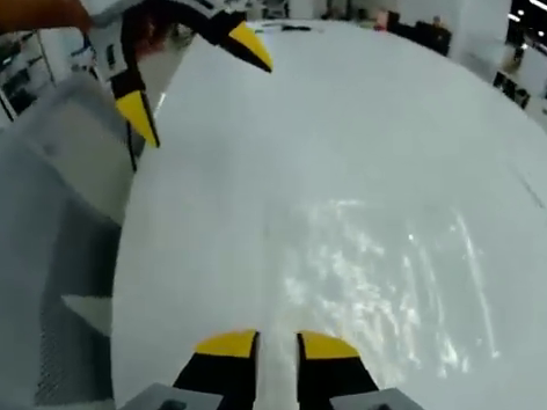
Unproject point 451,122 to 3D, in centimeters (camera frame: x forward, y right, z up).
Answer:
(35.4, 33.5, 16.0)

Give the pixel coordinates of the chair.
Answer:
(7, 263)

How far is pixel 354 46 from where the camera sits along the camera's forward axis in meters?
0.706

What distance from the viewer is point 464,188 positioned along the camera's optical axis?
0.792ft

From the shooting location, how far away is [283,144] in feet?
0.975

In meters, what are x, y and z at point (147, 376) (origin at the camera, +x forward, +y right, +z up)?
(0.128, -0.092, -0.124)

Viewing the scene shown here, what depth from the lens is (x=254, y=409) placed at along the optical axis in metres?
0.117

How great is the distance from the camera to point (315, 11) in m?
4.010

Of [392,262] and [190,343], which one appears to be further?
[392,262]

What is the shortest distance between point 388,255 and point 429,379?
0.368 ft

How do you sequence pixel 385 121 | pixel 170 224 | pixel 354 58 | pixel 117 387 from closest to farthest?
pixel 117 387 → pixel 170 224 → pixel 385 121 → pixel 354 58

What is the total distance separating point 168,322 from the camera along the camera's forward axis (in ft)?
0.518

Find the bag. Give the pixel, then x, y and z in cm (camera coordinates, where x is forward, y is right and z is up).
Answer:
(388, 275), at (17.8, 9.4, -5.7)

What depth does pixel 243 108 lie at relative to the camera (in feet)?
1.211

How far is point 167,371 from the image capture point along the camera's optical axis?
0.133 metres

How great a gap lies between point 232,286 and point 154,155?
21.6 centimetres

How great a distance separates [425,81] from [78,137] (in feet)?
2.488

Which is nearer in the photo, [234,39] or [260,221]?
[234,39]

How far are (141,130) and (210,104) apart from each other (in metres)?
0.259
